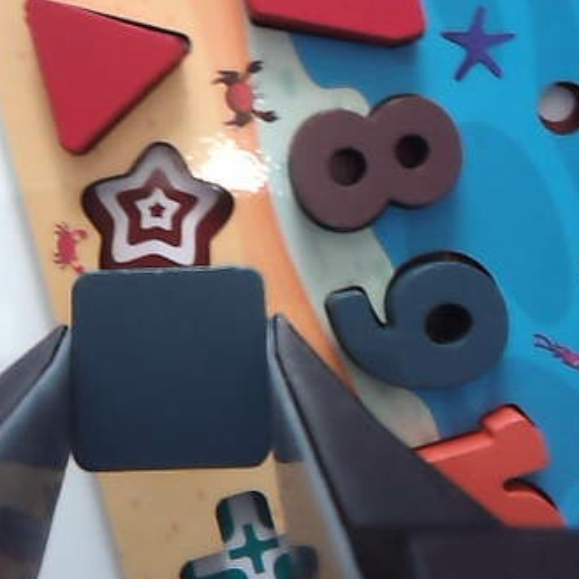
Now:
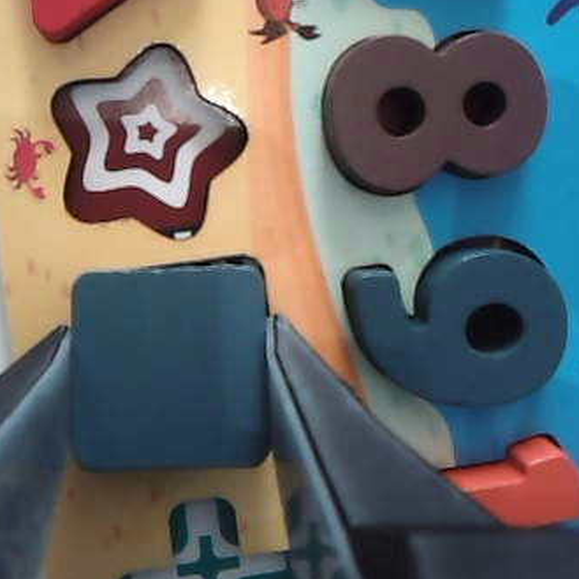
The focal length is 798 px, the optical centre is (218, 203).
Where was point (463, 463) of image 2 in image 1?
[446, 437]
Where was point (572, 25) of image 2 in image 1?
[476, 78]
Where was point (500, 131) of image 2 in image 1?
[428, 170]
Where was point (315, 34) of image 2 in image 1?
[275, 117]
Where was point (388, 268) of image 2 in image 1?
[359, 288]
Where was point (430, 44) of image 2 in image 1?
[363, 112]
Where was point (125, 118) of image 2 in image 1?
[139, 203]
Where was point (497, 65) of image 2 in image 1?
[416, 121]
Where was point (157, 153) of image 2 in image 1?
[167, 226]
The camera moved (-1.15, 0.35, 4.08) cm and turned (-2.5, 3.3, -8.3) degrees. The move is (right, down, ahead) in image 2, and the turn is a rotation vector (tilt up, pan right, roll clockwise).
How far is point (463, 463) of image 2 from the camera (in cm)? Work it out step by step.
Same point in image 1: (446, 437)
Lens distortion: small
With the camera's turn undone = (446, 437) rotated by (2.5, -3.3, 8.3) degrees = (362, 423)
Disparity in x = 362 − 463 = -101 px
Pixels from centre = 362 − 218 = 144 px
Depth = (focal length × move right − pixels from centre × move ahead) / disparity = (798 × (-1.15) − 144 × 4.08) / (-101) = (-917.7 − 587.52) / (-101) = -1505.22 / (-101) = 14.9 cm
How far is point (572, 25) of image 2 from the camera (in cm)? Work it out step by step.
Same point in image 1: (476, 78)
Lens distortion: small
With the camera's turn undone = (476, 78) rotated by (2.5, -3.3, 8.3) degrees = (445, 80)
Disparity in x = 445 − 572 = -127 px
Pixels from centre = 445 − 218 = 227 px
Depth = (focal length × move right − pixels from centre × move ahead) / disparity = (798 × (-1.15) − 227 × 4.08) / (-127) = (-917.7 − 926.16) / (-127) = -1843.86 / (-127) = 14.5 cm
